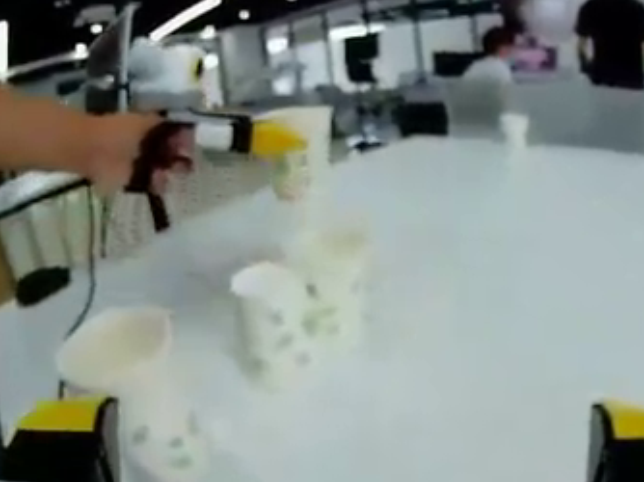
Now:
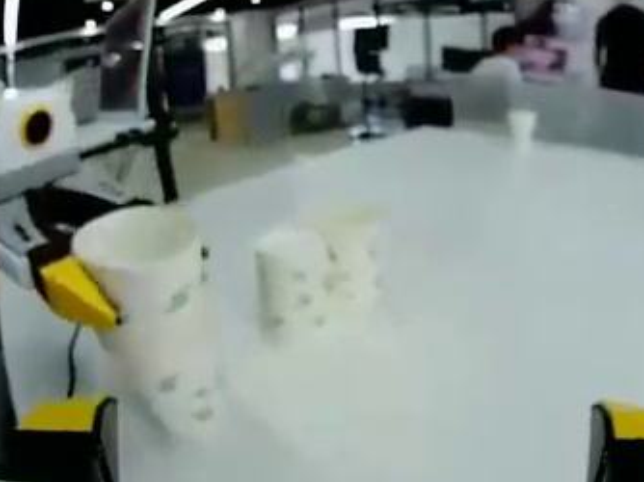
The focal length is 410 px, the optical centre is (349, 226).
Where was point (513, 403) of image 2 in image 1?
[508, 439]
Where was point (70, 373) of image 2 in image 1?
hidden
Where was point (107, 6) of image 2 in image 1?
[96, 29]
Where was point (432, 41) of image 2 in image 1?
[423, 46]
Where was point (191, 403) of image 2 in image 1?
[171, 452]
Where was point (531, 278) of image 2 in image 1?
[527, 296]
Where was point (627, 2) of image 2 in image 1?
out of view
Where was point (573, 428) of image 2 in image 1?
[571, 464]
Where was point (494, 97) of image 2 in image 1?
[487, 100]
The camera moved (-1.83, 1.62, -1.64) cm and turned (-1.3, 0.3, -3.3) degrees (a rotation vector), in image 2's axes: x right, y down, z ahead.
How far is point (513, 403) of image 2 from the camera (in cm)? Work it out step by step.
Same point in image 1: (508, 439)
Lens distortion: too large to triangulate
Depth by eye ≈ 23.5 cm
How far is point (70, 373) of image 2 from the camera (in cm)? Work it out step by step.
Same point in image 1: hidden, so can't triangulate
Depth by eye ≈ 27.2 cm
